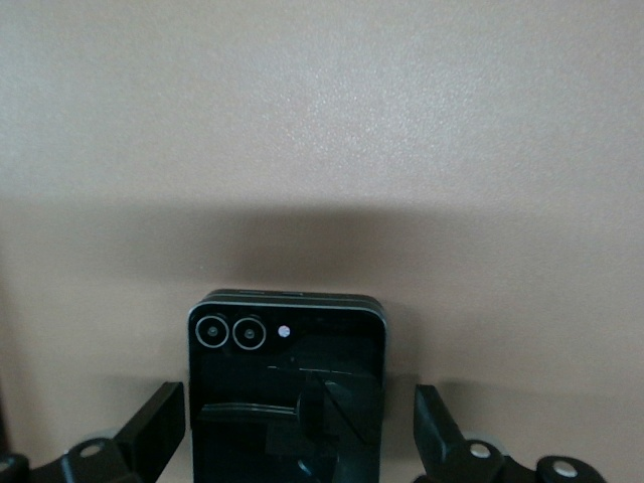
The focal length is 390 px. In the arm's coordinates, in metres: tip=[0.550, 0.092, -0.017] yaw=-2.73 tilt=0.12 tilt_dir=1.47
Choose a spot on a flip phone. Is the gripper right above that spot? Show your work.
Flip phone: pixel (286, 387)
Spot straight below the gripper: (300, 393)
Gap right in the image ≈ -0.002 m
Gap up in the image ≈ 0.016 m
Image right, in the arm's axes = (cos(yaw), sin(yaw)) = (cos(-2.73), sin(-2.73)) = (-0.916, -0.400)
Image up, in the arm's axes = (-sin(yaw), cos(yaw)) = (0.400, -0.916)
Move = gap right × image right + gap up × image up = -0.002 × (-0.916, -0.400) + 0.016 × (0.400, -0.916) = (0.008, -0.014) m
New position = tip + move = (0.550, 0.092) + (0.008, -0.014) = (0.558, 0.078) m
Length of the move = √(0.008² + (-0.014)²) = 0.016 m
Lined up (within 0.02 m)? 0.016 < 0.02, so yes
